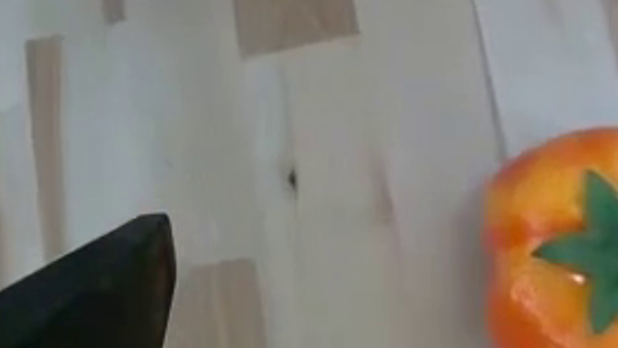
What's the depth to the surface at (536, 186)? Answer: 196 mm
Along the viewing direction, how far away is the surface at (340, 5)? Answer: 269 mm
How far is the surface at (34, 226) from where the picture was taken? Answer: 282 mm
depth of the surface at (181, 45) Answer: 279 mm
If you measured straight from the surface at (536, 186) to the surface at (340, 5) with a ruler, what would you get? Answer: 110 mm
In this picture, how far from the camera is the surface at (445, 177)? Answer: 254 mm
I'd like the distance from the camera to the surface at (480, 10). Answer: 258 mm
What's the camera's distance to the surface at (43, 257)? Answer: 280 mm
